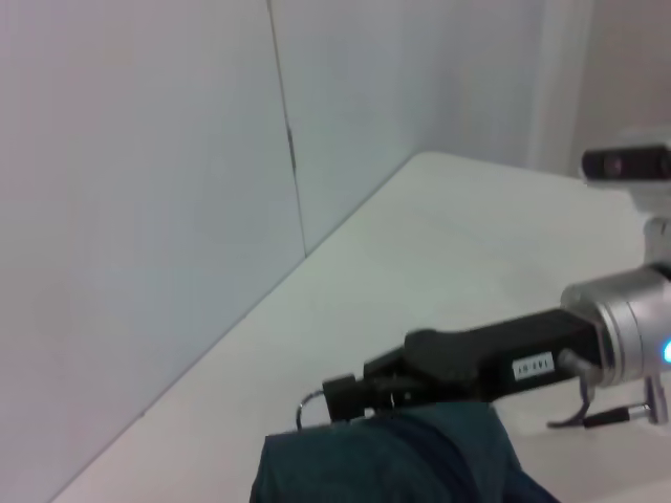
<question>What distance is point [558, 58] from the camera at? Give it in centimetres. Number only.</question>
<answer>116.5</answer>
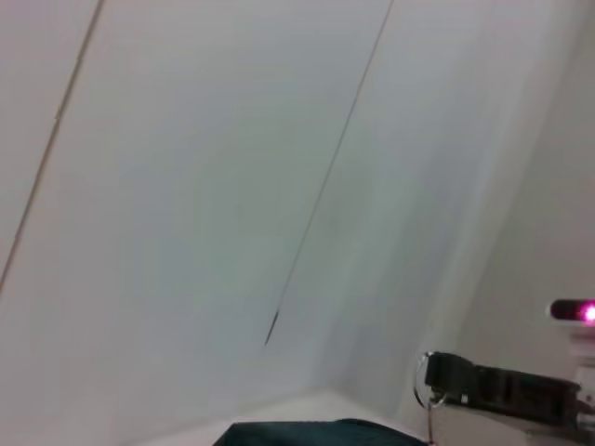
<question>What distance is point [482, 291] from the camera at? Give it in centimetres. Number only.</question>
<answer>141.6</answer>
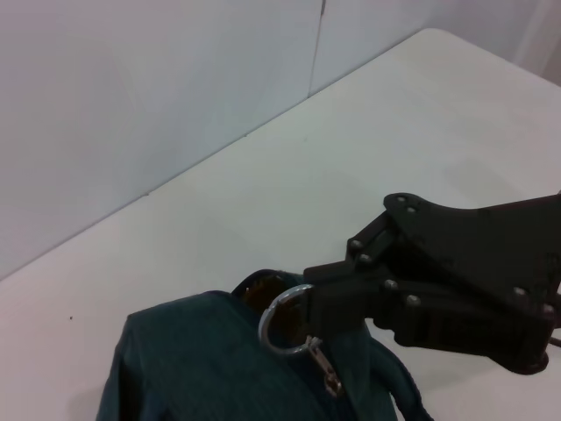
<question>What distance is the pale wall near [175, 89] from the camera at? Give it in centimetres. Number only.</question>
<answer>44.8</answer>
